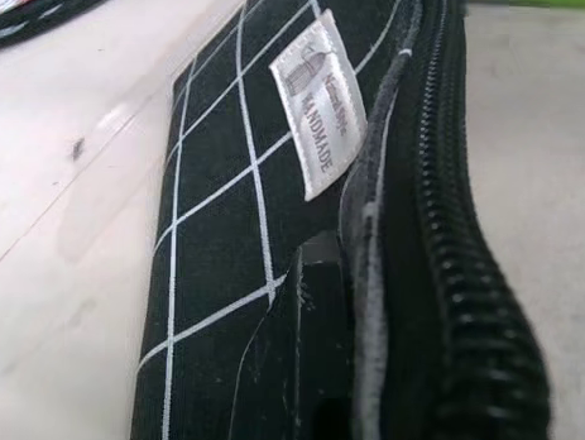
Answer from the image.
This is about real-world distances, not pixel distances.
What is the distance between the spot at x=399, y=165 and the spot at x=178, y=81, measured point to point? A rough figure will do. approx. 20 cm
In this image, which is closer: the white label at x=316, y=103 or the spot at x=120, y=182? the white label at x=316, y=103
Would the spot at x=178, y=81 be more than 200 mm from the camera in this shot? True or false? true
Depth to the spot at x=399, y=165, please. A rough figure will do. approx. 7 cm
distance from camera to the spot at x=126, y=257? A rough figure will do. approx. 19 cm
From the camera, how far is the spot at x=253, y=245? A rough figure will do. approx. 13 cm
